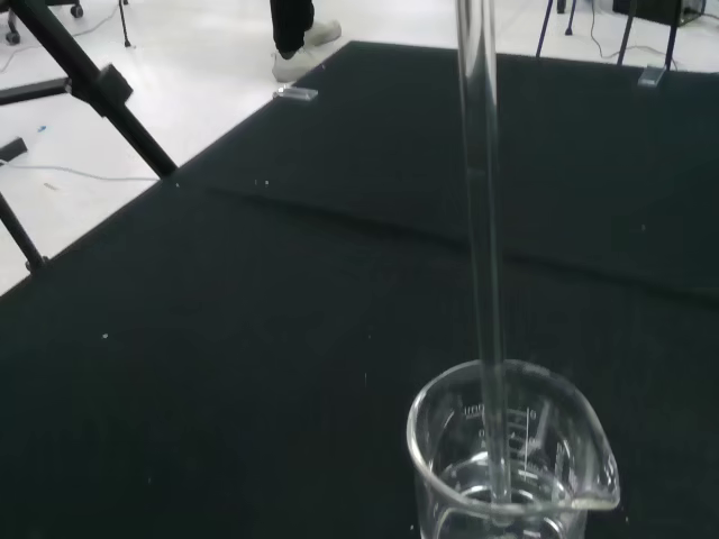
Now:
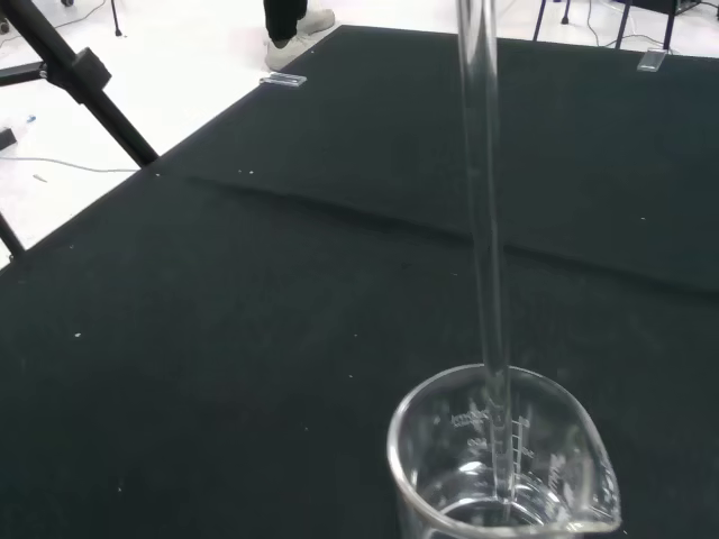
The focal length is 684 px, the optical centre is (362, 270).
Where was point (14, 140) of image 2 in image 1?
[25, 149]
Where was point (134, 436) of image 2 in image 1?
[162, 431]
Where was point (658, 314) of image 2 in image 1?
[658, 318]
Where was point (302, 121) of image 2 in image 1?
[315, 134]
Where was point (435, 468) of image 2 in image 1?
[449, 457]
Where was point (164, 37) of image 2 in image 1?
[172, 49]
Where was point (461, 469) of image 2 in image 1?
[472, 459]
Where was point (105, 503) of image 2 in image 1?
[136, 494]
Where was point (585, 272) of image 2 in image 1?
[588, 277]
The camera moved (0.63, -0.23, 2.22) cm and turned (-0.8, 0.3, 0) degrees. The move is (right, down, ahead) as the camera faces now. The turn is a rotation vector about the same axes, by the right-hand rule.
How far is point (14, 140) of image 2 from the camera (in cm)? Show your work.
Same point in image 1: (25, 149)
Lens distortion: small
Without the rotation = (25, 149) rotated by (0.8, -0.3, 0) degrees = (20, 139)
Disparity in x = 20 - 14 = 6 px, too small to triangulate
Estimated depth ≈ 229.4 cm
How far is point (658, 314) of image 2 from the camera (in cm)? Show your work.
Same point in image 1: (658, 318)
Lens distortion: small
Without the rotation = (658, 318) rotated by (0.8, -0.3, 0) degrees = (653, 308)
Disparity in y = 308 - 314 = -6 px, too small to triangulate
Estimated depth ≈ 39.5 cm
